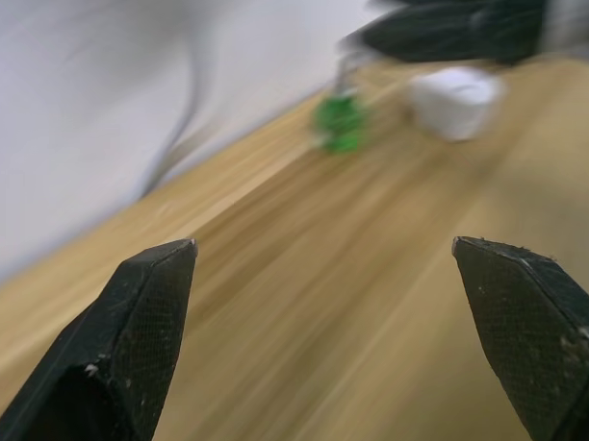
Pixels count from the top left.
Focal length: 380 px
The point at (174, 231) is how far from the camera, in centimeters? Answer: It's about 27.5 cm away.
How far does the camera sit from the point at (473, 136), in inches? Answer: The point at (473, 136) sits about 13.7 in away.
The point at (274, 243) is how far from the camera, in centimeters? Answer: Roughly 26.6 cm from the viewpoint.
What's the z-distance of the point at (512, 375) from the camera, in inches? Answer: Around 3.0 in.
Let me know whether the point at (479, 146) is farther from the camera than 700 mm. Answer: no
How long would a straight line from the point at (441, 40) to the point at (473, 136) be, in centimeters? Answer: Estimated: 19.3 cm.
